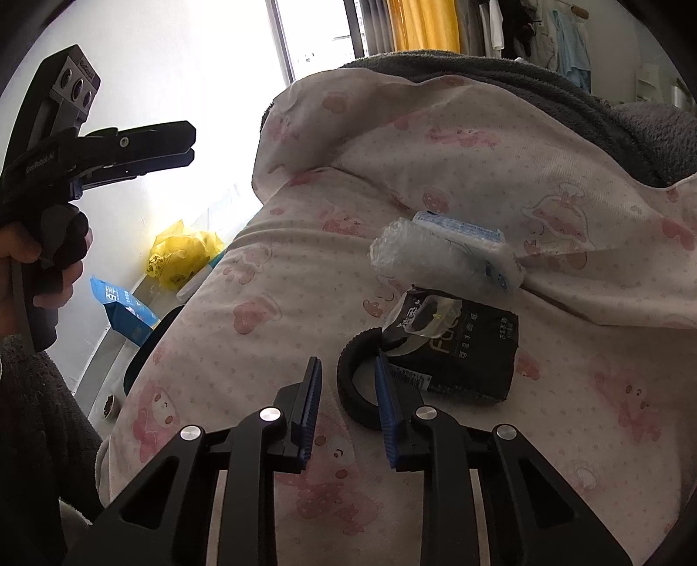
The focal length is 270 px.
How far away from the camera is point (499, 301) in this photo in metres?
0.151

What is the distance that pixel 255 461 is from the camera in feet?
0.178

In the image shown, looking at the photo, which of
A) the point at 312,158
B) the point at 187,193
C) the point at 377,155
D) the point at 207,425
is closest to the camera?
the point at 207,425

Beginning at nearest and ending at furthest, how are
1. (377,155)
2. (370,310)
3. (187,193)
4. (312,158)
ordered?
(370,310) → (377,155) → (312,158) → (187,193)

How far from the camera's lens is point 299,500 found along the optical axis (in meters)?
0.088

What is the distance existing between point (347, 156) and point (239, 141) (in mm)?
1479

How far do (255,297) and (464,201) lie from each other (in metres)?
0.171

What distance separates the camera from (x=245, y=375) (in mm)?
137

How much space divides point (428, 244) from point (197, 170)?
1392mm

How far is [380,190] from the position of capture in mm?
273

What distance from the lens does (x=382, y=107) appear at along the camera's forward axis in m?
0.238

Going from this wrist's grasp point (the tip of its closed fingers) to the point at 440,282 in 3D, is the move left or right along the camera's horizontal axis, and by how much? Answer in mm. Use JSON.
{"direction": "right", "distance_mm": 51}

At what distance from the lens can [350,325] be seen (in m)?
0.157

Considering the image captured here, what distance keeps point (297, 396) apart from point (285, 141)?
312 millimetres

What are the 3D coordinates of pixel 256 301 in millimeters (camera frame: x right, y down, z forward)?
(-63, 5, 179)

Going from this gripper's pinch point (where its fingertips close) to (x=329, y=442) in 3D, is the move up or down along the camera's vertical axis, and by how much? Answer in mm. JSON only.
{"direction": "down", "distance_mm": 31}

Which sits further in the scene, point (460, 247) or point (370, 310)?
point (370, 310)

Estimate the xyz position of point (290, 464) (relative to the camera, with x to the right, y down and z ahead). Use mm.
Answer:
(-16, 48, 63)

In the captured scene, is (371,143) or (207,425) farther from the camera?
(371,143)

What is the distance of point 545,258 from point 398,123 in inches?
7.58

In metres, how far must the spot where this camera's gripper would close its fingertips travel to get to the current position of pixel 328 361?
0.016

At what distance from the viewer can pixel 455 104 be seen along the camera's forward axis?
19.5 centimetres

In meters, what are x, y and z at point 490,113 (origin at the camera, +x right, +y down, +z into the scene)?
(0.136, -0.171, 0.184)

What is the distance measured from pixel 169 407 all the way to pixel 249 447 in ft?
0.365

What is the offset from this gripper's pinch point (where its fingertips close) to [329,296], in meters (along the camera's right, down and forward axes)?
(-0.013, -0.035, 0.045)

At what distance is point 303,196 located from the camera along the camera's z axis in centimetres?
30.0

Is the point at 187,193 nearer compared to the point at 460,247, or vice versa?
the point at 460,247
